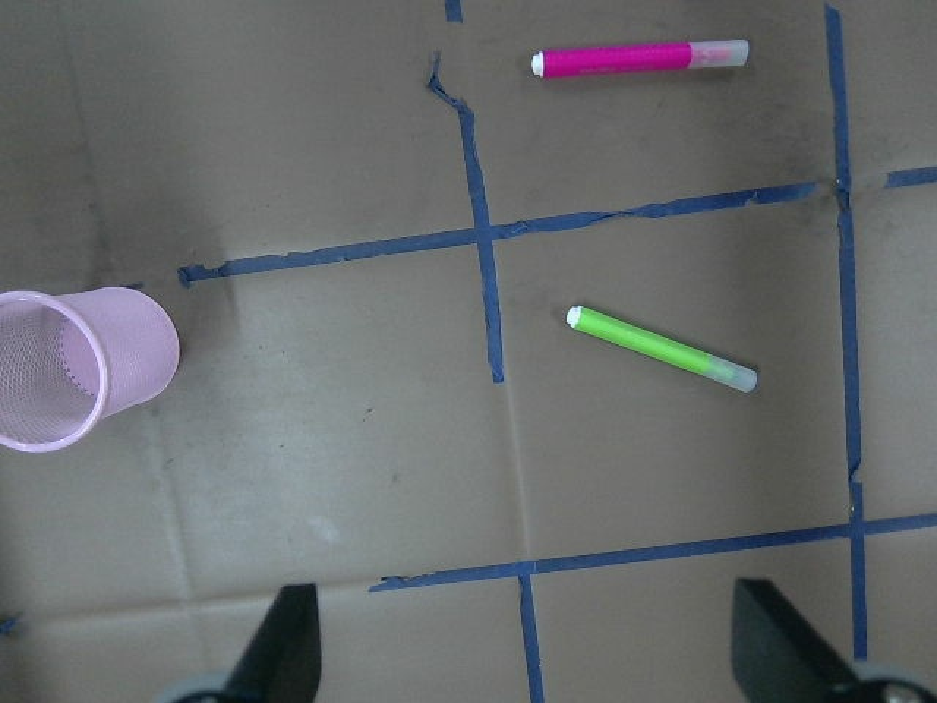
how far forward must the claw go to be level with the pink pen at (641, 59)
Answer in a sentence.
Ignoring sideways offset, the pink pen at (641, 59) is ahead of the fingertips along the tool axis by 28.4 cm.
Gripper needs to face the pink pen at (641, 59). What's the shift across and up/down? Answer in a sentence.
The gripper is lined up with the pink pen at (641, 59) once it moves 9.4 cm right and 21.7 cm up.
